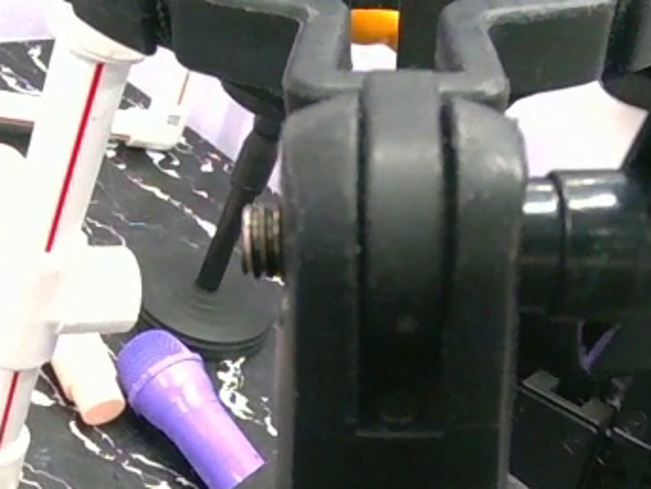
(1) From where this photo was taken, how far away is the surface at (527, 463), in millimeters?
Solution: The surface at (527, 463) sits about 190 mm away.
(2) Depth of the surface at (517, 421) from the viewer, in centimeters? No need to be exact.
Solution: Maybe 19 cm.
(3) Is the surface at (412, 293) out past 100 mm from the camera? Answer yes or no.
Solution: no
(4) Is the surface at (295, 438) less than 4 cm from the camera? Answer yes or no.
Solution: no
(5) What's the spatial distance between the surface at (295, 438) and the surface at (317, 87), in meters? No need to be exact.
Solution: Looks like 0.03 m.
